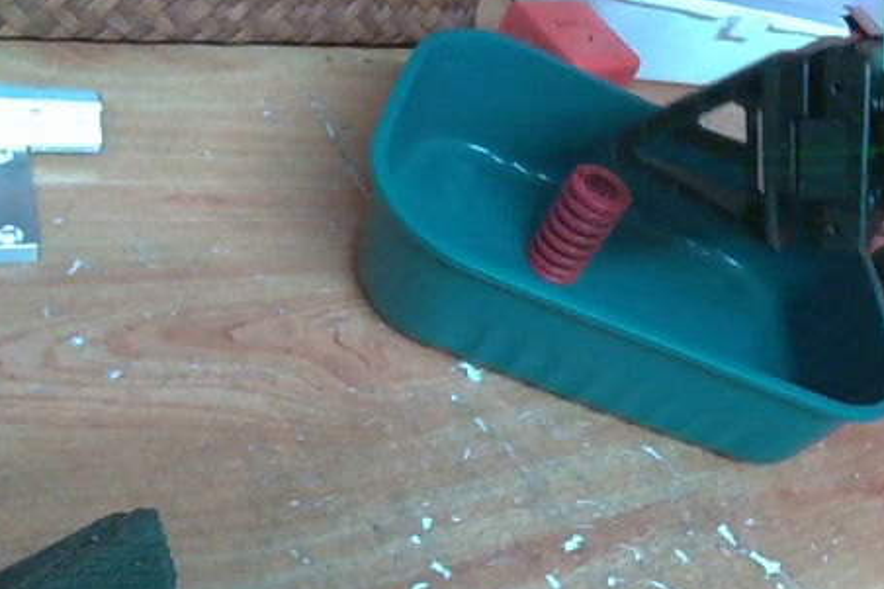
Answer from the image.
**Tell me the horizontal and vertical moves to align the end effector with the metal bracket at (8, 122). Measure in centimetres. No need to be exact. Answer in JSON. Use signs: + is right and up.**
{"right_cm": -20, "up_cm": 0}

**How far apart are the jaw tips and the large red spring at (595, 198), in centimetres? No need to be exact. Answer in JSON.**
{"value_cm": 25}

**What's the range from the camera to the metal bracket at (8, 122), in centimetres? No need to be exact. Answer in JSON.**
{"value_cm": 28}

